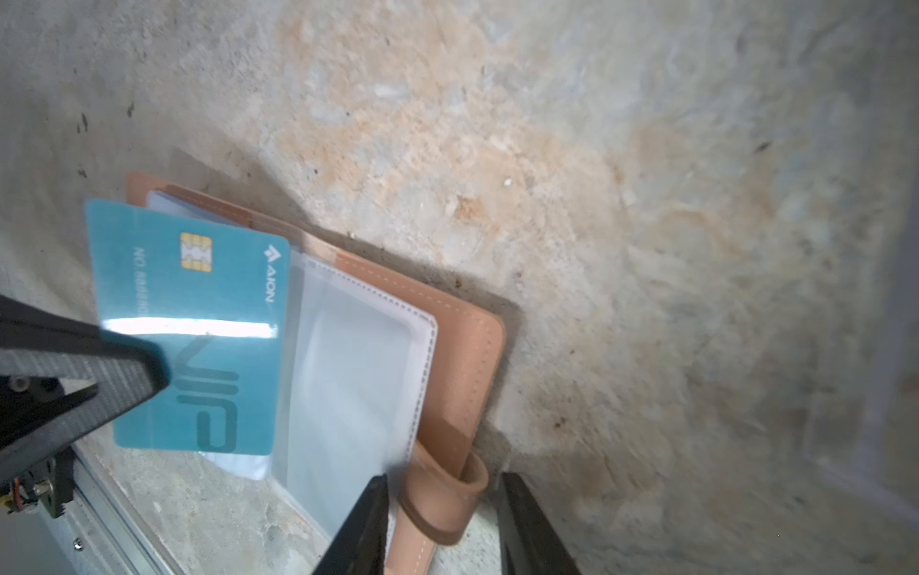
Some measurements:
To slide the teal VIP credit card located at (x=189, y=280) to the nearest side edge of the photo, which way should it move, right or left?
left
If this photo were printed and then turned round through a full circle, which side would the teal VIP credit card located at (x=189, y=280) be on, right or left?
left
